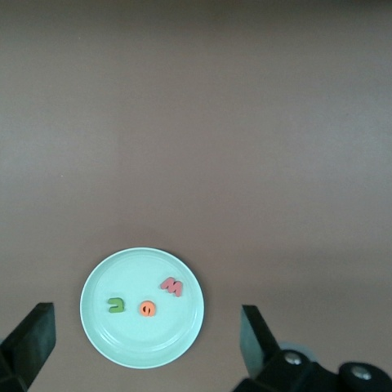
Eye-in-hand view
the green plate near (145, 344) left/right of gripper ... left
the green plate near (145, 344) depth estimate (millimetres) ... 522
